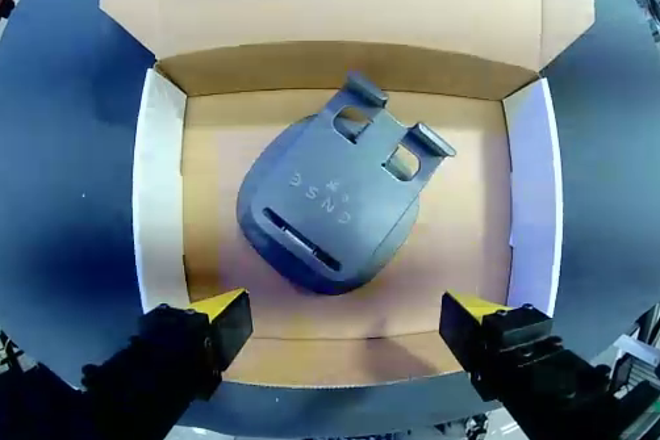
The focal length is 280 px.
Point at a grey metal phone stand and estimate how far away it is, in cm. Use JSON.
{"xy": [325, 217], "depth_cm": 11.2}
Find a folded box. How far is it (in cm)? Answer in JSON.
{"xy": [162, 204], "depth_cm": 11.8}
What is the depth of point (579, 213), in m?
0.150
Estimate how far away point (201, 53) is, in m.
0.097
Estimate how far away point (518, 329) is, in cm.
5.9
